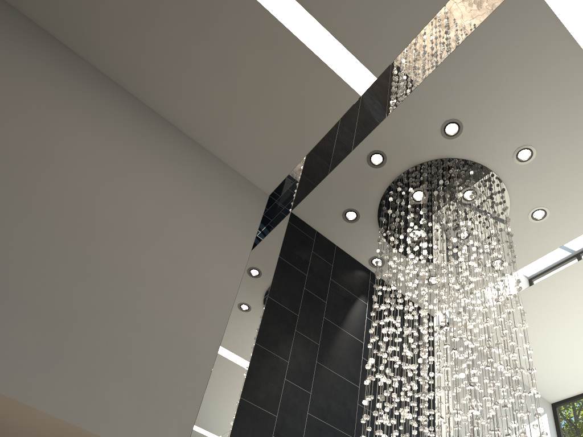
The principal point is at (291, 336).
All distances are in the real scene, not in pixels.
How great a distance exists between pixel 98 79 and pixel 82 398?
304 cm

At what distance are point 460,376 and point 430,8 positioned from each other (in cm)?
278

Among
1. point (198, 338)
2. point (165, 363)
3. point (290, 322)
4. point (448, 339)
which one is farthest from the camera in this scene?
point (448, 339)

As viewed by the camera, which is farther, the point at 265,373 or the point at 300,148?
the point at 300,148

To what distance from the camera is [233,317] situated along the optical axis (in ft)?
13.8

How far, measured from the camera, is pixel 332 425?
4391 millimetres

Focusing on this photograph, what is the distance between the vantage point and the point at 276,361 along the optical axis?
4308mm

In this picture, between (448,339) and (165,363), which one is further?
(448,339)

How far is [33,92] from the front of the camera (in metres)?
3.94

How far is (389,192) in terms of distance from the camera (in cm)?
498

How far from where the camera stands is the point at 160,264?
3.99 meters

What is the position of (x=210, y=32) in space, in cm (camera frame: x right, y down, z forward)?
(-67, -253, 410)

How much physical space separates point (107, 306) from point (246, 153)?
230cm

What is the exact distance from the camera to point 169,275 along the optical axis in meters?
3.99

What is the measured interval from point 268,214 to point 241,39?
5.23 feet

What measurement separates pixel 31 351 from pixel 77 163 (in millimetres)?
1694

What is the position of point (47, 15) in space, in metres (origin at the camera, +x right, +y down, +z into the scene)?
(-2.09, -2.75, 4.21)

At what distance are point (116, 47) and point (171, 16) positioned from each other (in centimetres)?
62

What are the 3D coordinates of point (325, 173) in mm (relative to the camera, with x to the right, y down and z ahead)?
(341, -1643, 4942)

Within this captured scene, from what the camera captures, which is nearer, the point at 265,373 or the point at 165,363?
the point at 165,363

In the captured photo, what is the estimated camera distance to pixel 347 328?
5.12 metres

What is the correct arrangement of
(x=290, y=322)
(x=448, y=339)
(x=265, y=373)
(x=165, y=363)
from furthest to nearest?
1. (x=448, y=339)
2. (x=290, y=322)
3. (x=265, y=373)
4. (x=165, y=363)

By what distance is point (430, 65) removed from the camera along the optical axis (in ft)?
13.1
